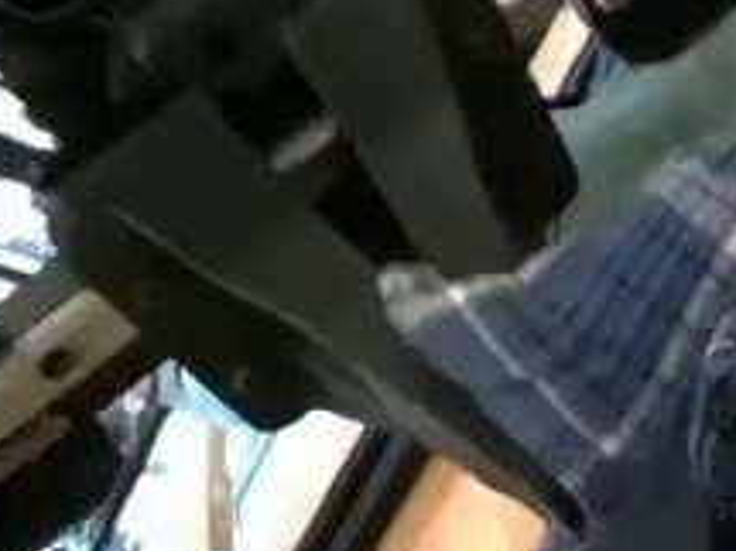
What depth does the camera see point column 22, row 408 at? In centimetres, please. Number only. 19.4
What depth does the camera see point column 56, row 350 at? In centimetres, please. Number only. 19.8
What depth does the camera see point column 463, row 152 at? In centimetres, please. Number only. 15.3
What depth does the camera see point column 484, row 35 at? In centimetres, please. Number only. 16.6
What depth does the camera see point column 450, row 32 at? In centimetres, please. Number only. 16.2
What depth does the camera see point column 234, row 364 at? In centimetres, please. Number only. 18.0
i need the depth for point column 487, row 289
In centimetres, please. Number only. 13.4
